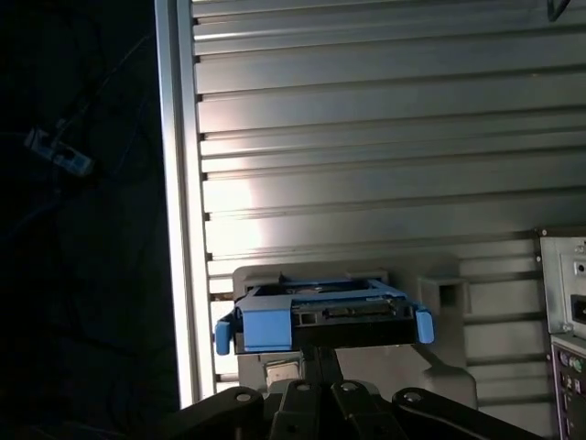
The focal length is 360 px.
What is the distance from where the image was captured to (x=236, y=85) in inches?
14.18

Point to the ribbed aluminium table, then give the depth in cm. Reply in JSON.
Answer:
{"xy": [366, 137], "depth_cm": 35.6}

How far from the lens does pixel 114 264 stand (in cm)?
118.2

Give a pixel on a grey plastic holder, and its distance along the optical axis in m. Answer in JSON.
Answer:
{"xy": [444, 293], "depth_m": 0.332}

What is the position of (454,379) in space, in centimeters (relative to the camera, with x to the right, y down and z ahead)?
(9.3, 8.9, 20.7)

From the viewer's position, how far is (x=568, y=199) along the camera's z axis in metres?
0.350

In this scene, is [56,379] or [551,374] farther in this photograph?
[56,379]

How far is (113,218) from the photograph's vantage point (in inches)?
46.71

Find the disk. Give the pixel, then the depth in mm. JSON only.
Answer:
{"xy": [348, 316], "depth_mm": 199}

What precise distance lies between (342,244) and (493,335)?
17.1 cm

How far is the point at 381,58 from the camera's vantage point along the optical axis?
1.173 ft

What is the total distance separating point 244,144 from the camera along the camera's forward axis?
359 millimetres

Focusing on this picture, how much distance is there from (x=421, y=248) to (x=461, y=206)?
5.7 centimetres

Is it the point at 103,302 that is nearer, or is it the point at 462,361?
the point at 462,361

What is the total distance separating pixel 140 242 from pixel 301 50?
0.996 meters

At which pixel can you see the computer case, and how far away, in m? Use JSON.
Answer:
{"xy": [563, 313], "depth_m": 0.332}

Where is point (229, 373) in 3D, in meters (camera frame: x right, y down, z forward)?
(-0.063, 0.146, 0.354)

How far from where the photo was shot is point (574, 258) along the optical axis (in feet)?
1.044

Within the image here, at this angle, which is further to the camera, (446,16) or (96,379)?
(96,379)

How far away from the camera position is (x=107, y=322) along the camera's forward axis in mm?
1179

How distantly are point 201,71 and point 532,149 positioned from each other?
336 millimetres
